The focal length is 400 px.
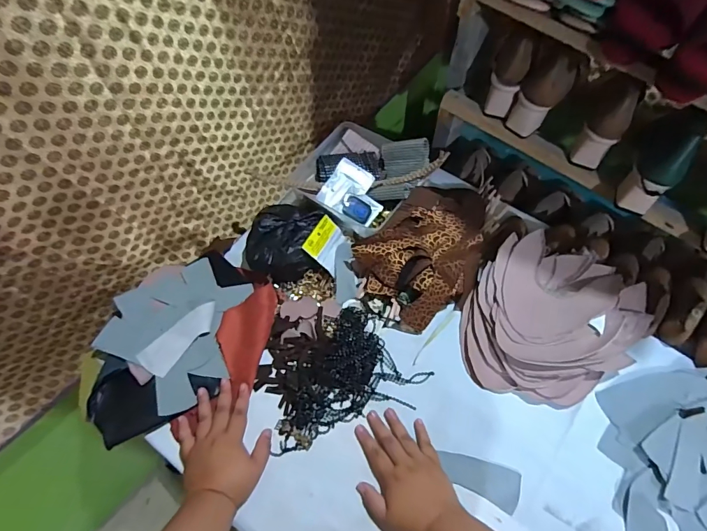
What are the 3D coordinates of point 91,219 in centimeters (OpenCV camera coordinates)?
(-36.7, -6.5, 55.8)

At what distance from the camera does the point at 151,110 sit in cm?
53.5

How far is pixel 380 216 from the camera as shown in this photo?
71.9cm

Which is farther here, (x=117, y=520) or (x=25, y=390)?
(x=117, y=520)

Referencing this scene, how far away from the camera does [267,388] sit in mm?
608

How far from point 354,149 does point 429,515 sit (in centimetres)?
61.0

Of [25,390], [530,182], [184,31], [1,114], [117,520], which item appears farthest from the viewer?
[117,520]

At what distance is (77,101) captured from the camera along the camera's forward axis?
1.494 feet

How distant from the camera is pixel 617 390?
0.60 meters

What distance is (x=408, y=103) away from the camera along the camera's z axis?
1.12m

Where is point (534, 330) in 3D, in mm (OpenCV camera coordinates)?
(271, 98, 596)

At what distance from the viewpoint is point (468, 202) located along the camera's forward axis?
734mm

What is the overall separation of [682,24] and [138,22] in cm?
60.8

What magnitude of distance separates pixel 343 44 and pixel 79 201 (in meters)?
0.53

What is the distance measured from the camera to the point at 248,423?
0.58m

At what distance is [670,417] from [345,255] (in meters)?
0.54

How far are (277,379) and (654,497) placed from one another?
54.4 cm

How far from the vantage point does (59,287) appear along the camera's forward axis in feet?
1.90

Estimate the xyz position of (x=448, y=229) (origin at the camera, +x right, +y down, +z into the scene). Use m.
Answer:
(0.155, -0.059, 0.652)

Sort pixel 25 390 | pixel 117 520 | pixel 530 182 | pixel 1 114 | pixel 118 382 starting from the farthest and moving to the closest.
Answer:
pixel 117 520 → pixel 530 182 → pixel 25 390 → pixel 118 382 → pixel 1 114

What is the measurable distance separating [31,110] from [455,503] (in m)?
0.66

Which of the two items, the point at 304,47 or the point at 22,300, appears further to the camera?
the point at 304,47

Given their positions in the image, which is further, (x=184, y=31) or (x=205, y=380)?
(x=205, y=380)
